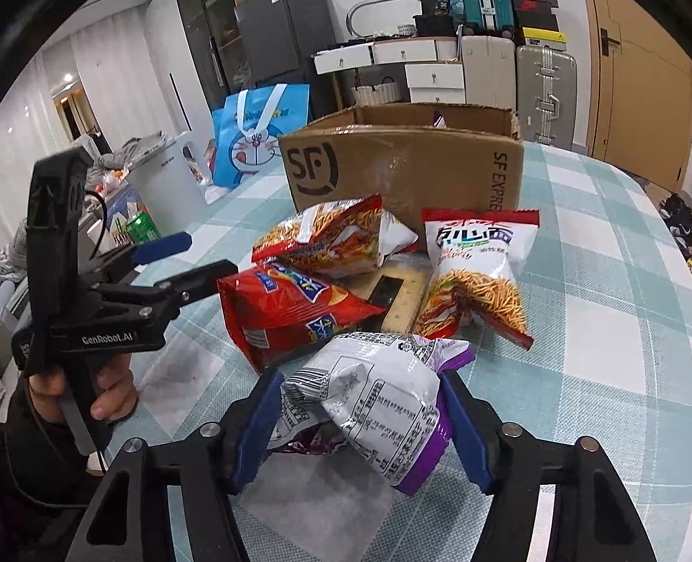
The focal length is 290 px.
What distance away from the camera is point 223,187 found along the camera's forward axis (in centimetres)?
70.1

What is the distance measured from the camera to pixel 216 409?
0.171m

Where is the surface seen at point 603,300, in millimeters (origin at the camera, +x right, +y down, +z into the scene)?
(214, 11, 165)

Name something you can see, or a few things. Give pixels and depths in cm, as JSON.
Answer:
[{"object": "white-and-purple snack bag", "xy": [375, 413], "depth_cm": 9.1}, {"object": "flat cracker pack", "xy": [394, 293], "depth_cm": 19.8}]

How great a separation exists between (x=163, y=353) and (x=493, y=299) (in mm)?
270

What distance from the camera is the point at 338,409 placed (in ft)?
0.318

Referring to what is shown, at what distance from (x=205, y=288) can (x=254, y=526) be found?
0.139 metres

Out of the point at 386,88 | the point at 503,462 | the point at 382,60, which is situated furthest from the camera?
the point at 386,88

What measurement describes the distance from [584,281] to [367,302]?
192 mm

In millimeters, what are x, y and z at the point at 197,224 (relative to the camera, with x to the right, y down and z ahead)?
(-236, -93, 406)

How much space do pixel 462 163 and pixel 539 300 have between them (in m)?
0.118

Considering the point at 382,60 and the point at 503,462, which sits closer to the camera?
the point at 503,462

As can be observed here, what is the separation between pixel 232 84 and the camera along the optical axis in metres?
2.211

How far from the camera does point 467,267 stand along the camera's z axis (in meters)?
0.148

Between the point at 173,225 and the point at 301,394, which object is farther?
the point at 173,225

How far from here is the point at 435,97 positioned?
1470 millimetres

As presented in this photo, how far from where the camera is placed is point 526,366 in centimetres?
15.0

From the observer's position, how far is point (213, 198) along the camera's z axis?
70.6 cm
